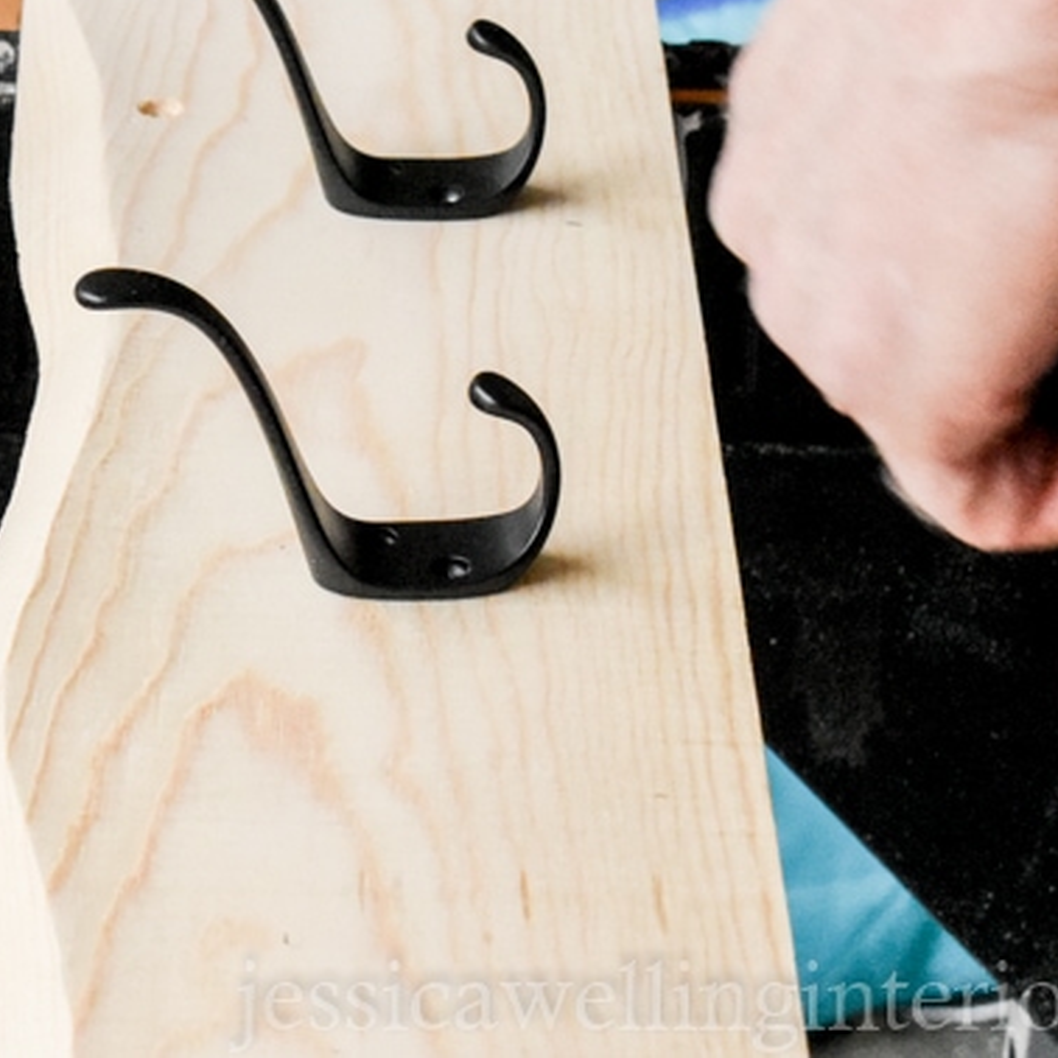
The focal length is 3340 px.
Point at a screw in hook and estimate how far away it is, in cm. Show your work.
Position in the image: (337, 533)
Edge pixels: (79, 281), (522, 577)
Apparent size = √((522 − 79)² + (577 − 281)²) = 533 px
Physical size ≈ 9.5 cm
Depth = focal length × physical size / apparent size = 3340 × 9.5 / 533 = 59.5 cm
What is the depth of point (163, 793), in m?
0.569
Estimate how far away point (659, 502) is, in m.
0.615
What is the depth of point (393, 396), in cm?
63.0
